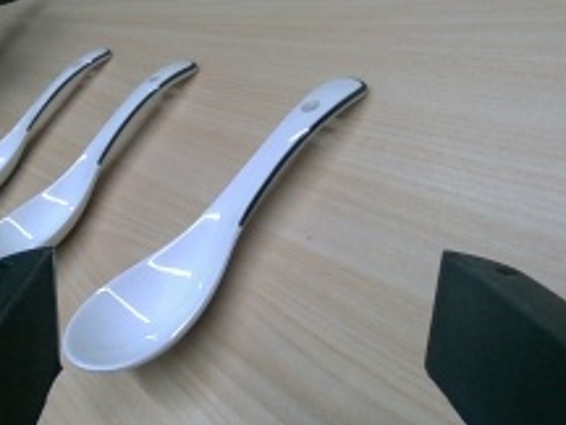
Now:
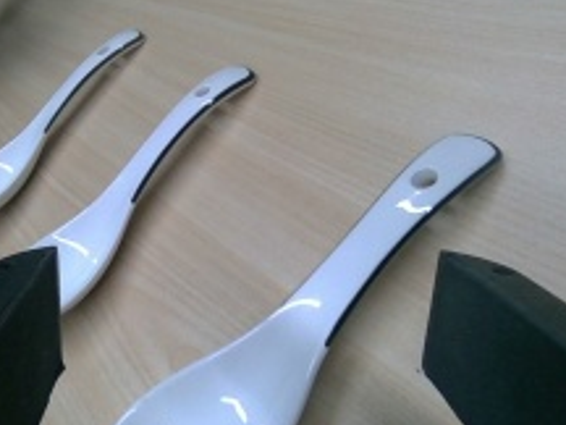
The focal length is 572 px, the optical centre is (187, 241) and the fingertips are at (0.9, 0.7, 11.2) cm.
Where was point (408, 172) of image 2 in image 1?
[299, 104]
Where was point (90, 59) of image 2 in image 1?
[65, 71]
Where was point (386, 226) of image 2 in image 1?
[280, 144]
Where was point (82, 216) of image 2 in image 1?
[57, 184]
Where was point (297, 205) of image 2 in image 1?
[224, 149]
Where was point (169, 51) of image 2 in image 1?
[130, 60]
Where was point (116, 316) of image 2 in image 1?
[85, 253]
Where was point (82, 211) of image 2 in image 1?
[56, 180]
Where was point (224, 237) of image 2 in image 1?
[169, 181]
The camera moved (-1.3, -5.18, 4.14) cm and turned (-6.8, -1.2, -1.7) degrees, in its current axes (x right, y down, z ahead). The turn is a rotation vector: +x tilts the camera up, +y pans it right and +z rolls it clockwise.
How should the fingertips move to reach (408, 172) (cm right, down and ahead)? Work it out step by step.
Same point in image 1: (299, 104)
Lens distortion: small
Corrected for the turn = (299, 104) rotated by (6.8, 1.2, 1.7) degrees = (321, 33)
Parallax in y = 33 − 172 = -139 px
Pixels from centre = 33 − 241 = -208 px
Depth = (focal length × move down − pixels from centre × move ahead) / parallax = (572 × (-5.18) − (-208) × 4.14) / (-139) = (-2962.96 − (-861.12)) / (-139) = -2101.84 / (-139) = 15.1 cm
Right of the camera = (x − centre x) × depth / focal length = (408 − 187) × 15.1 / 572 = 5.8 cm
Down from the camera = (y − centre y) × depth / focal length = (172 − 241) × 15.1 / 572 = -1.8 cm
From the fingertips = (right, down, depth) − fingertips = (5.8, -1.8, 15.1) − (0.9, 0.7, 11.2) = (4.9, -2.5, 3.9) cm
Is that point where the fingertips would close? no
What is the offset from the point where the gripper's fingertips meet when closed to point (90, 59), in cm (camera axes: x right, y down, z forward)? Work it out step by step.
Same point in image 1: (65, 71)
Lens distortion: small
Corrected for the turn = (65, 71) rotated by (6.8, 1.2, 1.7) degrees = (79, -9)
Parallax in y = -9 − 59 = -68 px
Pixels from centre = -9 − 241 = -250 px
Depth = (focal length × move down − pixels from centre × move ahead) / parallax = (572 × (-5.18) − (-250) × 4.14) / (-68) = (-2962.96 − (-1035)) / (-68) = -1927.96 / (-68) = 28.4 cm
Right of the camera = (x − centre x) × depth / focal length = (90 − 187) × 28.4 / 572 = -4.8 cm
Down from the camera = (y − centre y) × depth / focal length = (59 − 241) × 28.4 / 572 = -9.0 cm
From the fingertips = (right, down, depth) − fingertips = (-4.8, -9.0, 28.4) − (0.9, 0.7, 11.2) = (-5.7, -9.7, 17.2) cm
Is that point where the fingertips would close? no
